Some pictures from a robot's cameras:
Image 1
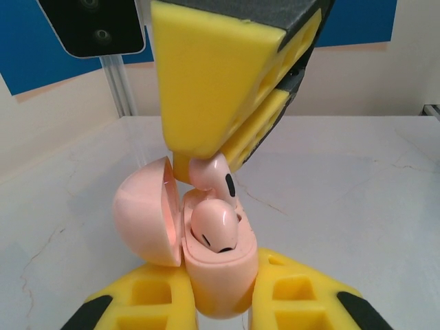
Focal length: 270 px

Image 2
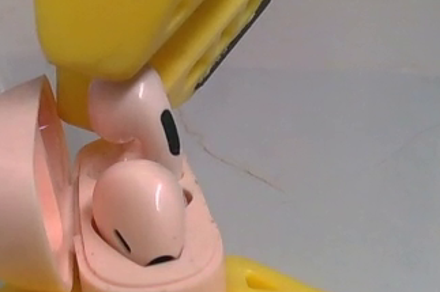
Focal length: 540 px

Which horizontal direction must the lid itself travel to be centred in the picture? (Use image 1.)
right
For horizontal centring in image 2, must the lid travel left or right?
right
